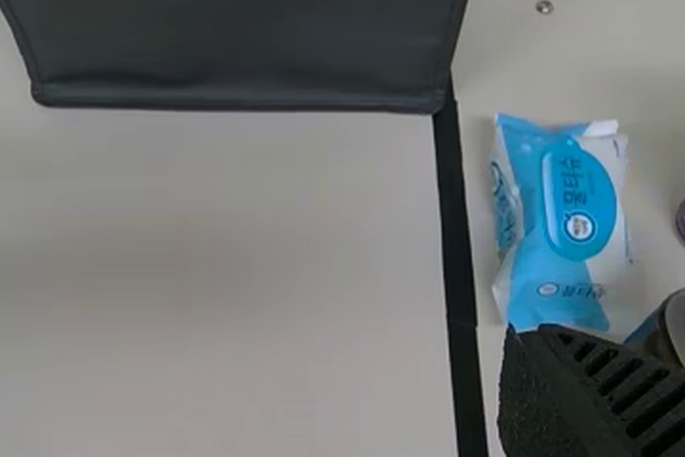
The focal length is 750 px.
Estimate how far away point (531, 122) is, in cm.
49.0
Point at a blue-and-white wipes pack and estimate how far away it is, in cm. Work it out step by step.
Pixel: (556, 178)
Edges: (496, 226), (625, 224)
Span in pixels = √((625 - 496)² + (226 - 224)²) = 129 px
Actual span ≈ 7.9 cm
Depth = focal length · actual span / span in pixels = 750 · 7.9 / 129 = 45.9 cm
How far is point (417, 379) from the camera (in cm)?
45.8
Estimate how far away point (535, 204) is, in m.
0.45
